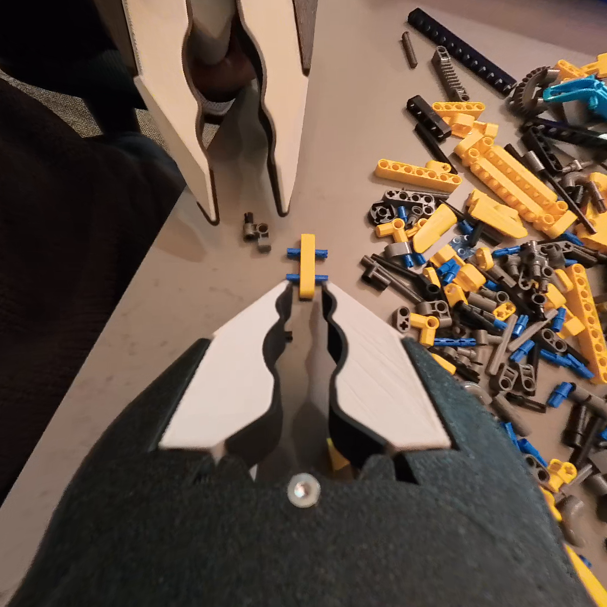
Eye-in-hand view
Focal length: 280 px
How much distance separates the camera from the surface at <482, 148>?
The camera is 19.7 cm from the surface at <482, 148>.
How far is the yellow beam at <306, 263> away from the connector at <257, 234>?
Approximately 3.5 cm.
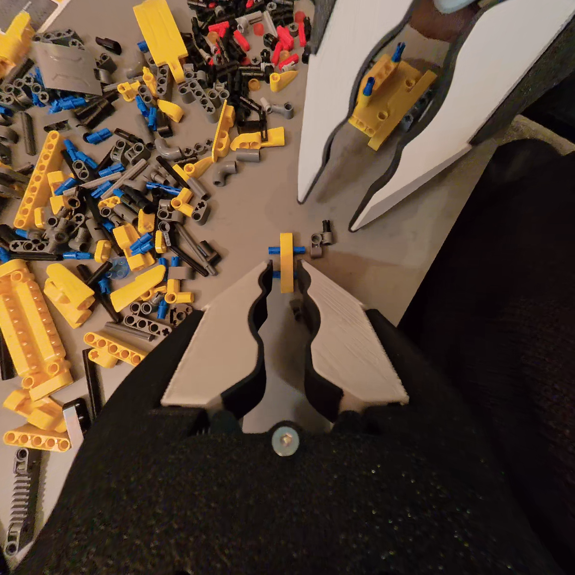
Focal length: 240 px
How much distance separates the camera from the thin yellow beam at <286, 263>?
The camera is 15.4 cm from the thin yellow beam at <286, 263>.
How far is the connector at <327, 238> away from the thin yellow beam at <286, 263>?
Approximately 3.2 cm.
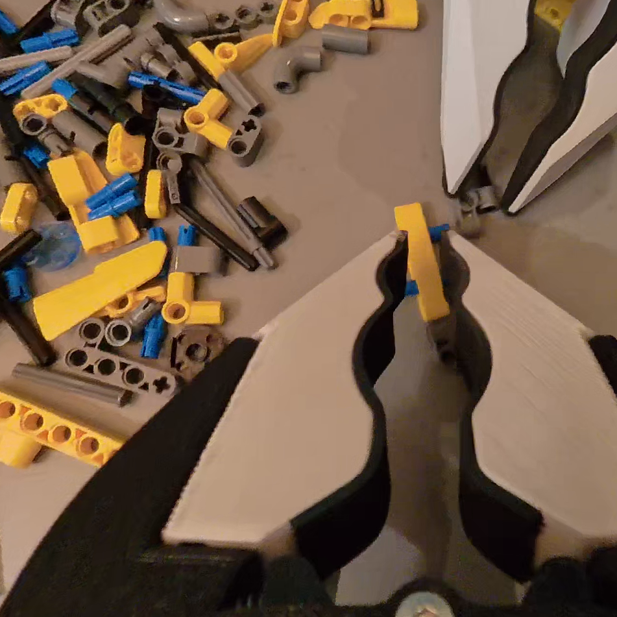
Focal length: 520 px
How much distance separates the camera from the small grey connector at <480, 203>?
The camera is 16.7 cm from the small grey connector at <480, 203>.
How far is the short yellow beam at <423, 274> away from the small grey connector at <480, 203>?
Approximately 3.2 cm.
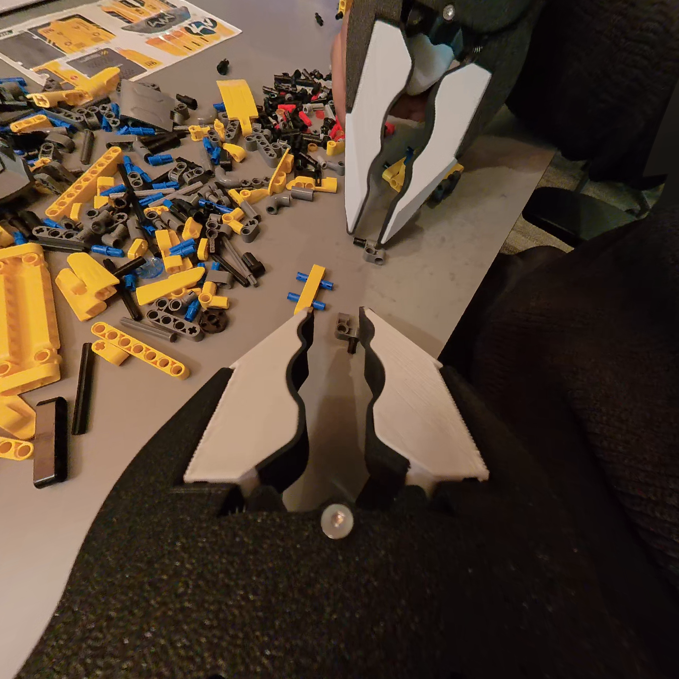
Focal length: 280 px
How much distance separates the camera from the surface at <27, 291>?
The camera is 15.5 cm from the surface at <27, 291>.
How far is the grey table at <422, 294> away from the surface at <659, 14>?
Approximately 25.4 cm.
